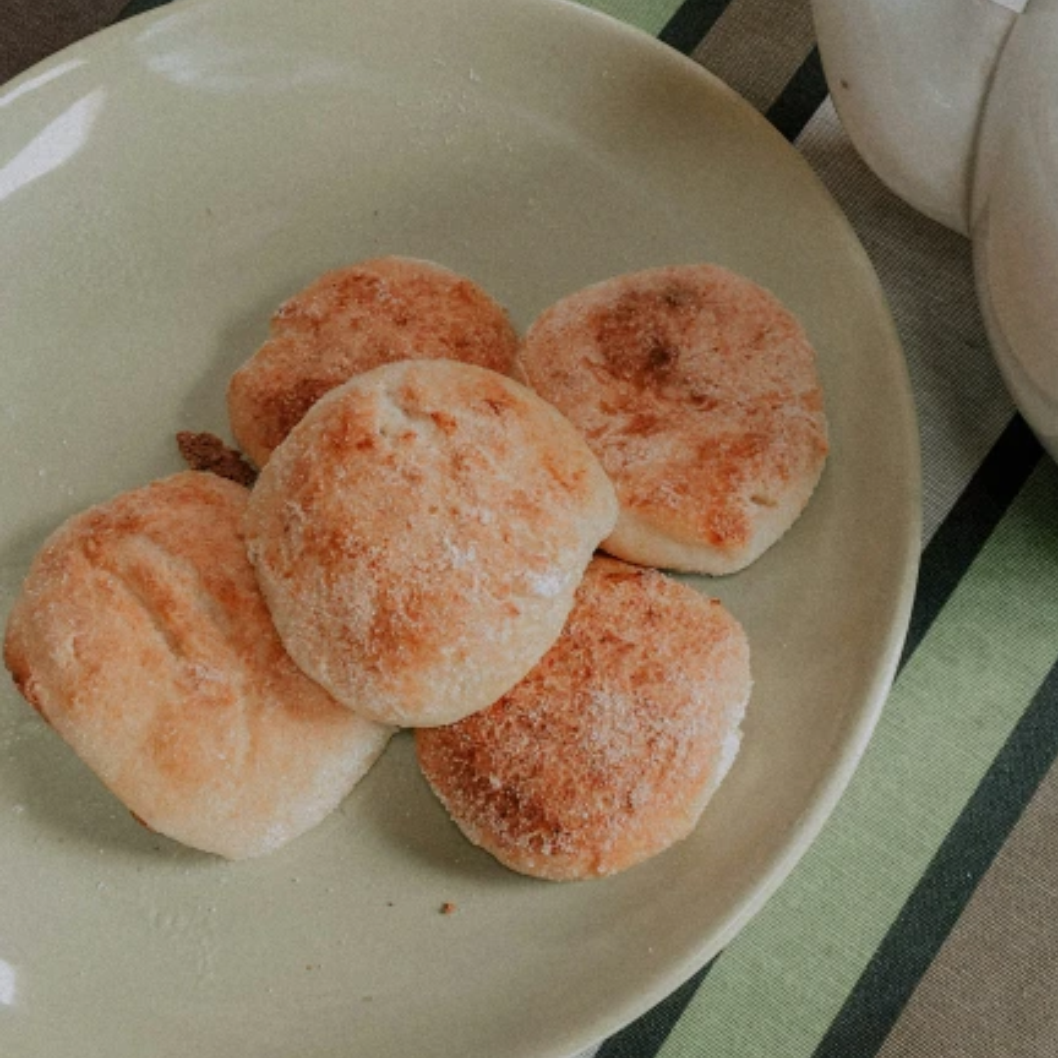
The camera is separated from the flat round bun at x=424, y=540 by 46.6 centimetres.
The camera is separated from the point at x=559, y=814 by 46.6 centimetres.
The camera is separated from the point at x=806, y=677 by 48.6 centimetres.
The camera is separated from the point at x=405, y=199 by 54.3 centimetres.
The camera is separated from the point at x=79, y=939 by 48.8 centimetres.
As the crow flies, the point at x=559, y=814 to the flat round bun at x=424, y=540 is 5.8 centimetres.
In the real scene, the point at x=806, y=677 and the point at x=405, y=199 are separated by 14.4 centimetres, point to point.
